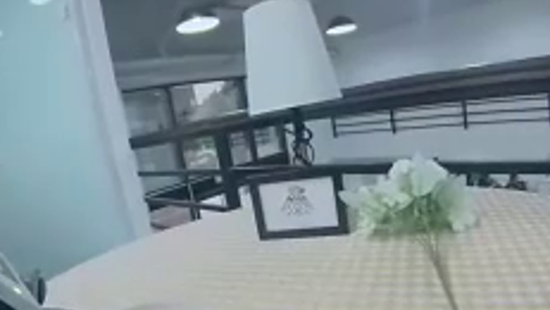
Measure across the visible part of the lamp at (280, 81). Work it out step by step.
True size ≈ 13.9 cm
Endpoints: (247, 84), (335, 77)
Apparent size = sqrt((335 - 247)^2 + (84 - 77)^2) = 88 px
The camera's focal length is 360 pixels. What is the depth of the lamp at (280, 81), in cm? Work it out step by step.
Depth = focal length * true size / apparent size = 360 * 13.9 / 88 = 56.9 cm
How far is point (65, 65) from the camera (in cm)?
175.5
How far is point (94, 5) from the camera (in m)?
1.732
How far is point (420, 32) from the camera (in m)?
4.837
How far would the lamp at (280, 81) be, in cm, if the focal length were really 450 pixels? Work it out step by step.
Depth = focal length * true size / apparent size = 450 * 13.9 / 88 = 71.1 cm
